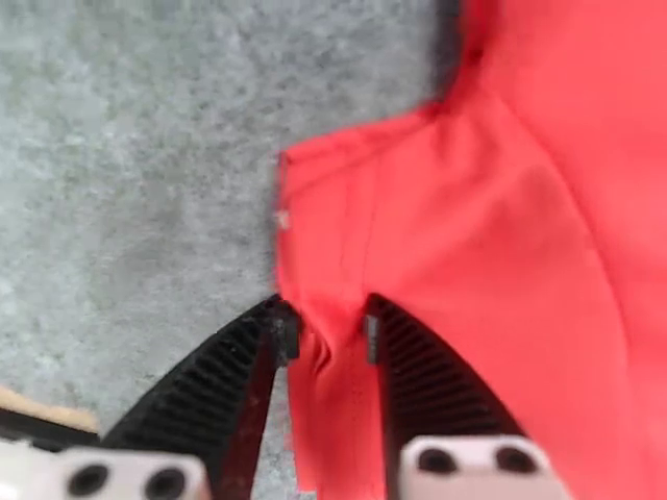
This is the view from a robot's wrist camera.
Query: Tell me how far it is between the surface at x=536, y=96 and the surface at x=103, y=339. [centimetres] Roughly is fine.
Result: It comes to 12cm.
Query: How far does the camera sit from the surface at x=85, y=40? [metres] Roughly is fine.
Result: 0.09m.
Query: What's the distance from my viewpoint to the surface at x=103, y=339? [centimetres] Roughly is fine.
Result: I'd say 13cm.
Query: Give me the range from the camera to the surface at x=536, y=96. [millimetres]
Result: 94mm or so.
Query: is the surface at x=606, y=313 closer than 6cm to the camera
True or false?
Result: False.
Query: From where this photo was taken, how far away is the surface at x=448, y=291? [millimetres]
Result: I'd estimate 116mm.
